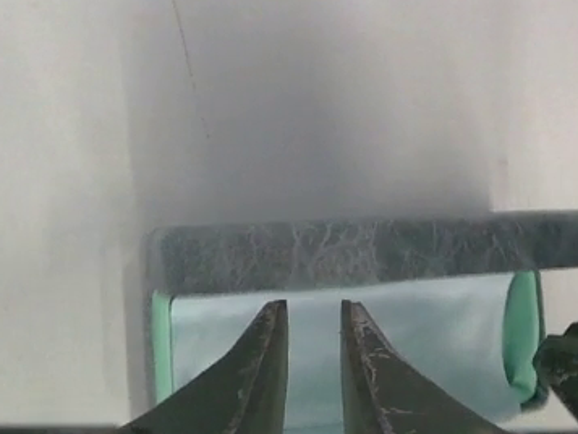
i need the depth for pixel <481, 93>
Answer in a sentence. Measured from the camera, pixel <481, 93> is 28.2cm away.
Would you say the pale blue cloth at <436, 336> sits under 17cm away from the camera? no
For this image, determine the depth of pixel <180, 196>. Answer in a sentence. Pixel <180, 196> sits 24.0cm from the camera.
So how far away from us is pixel <67, 221> in this picture? Answer in a sentence. Pixel <67, 221> has a depth from the camera of 22.8cm.
